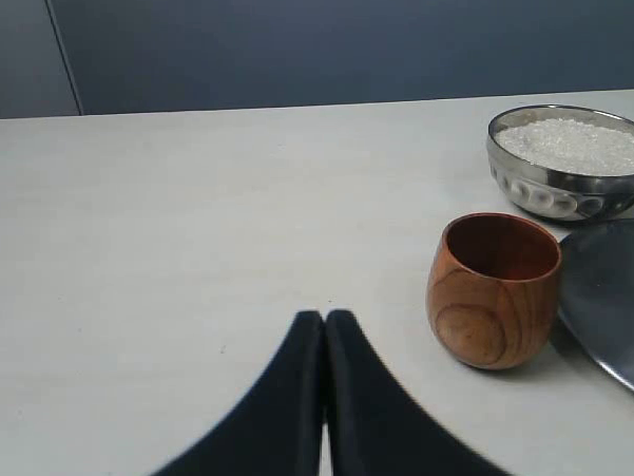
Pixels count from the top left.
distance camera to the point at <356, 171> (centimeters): 53.1
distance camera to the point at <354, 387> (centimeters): 8.4
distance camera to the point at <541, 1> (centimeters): 85.6
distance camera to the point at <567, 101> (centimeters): 67.5
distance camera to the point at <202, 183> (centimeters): 51.9
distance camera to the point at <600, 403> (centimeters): 30.7
